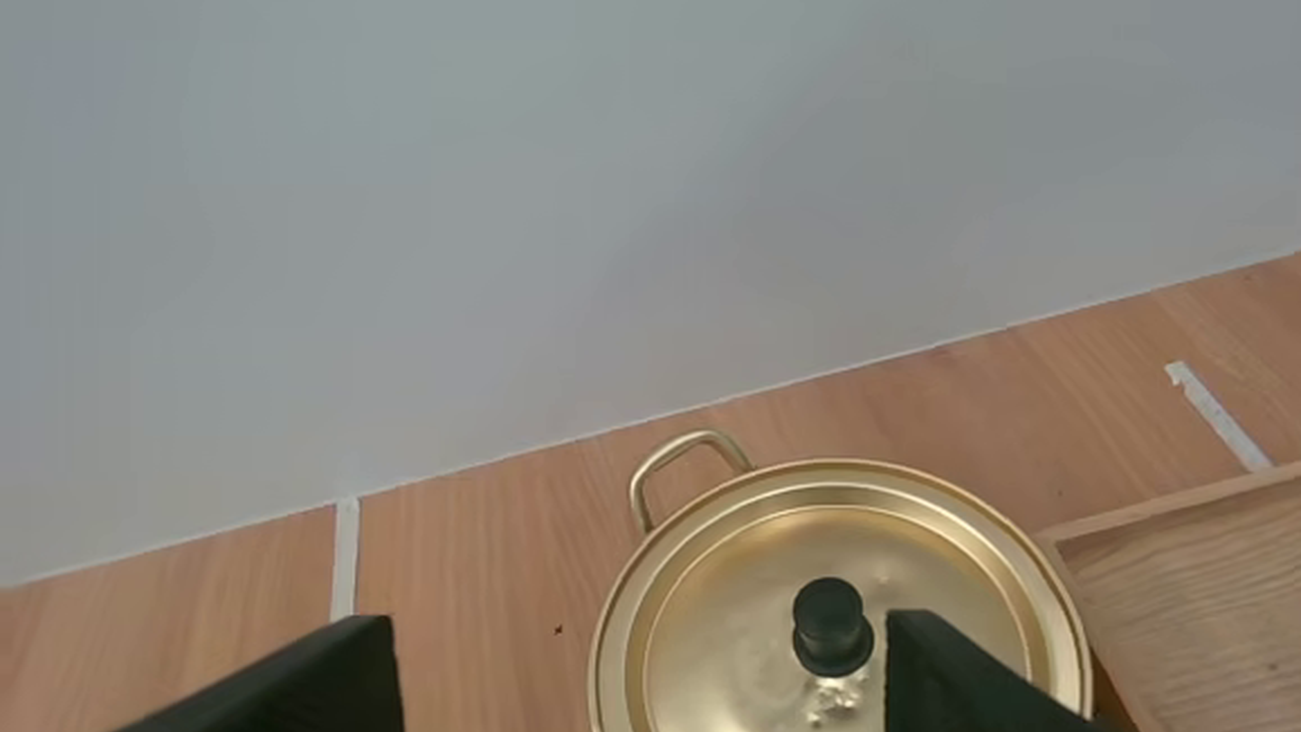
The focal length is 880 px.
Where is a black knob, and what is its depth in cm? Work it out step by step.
Position in the image: (832, 627)
Opposite edges: (833, 578), (833, 676)
Apparent size = 676 − 578 = 98 px
Actual size ≈ 3.4 cm
Distance = focal length × actual size ÷ apparent size = 880 × 3.4 ÷ 98 = 30.5 cm
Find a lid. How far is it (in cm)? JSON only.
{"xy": [735, 665], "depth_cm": 30.5}
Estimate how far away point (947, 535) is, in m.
0.338
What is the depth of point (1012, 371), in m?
0.482
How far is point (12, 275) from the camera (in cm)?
34.8
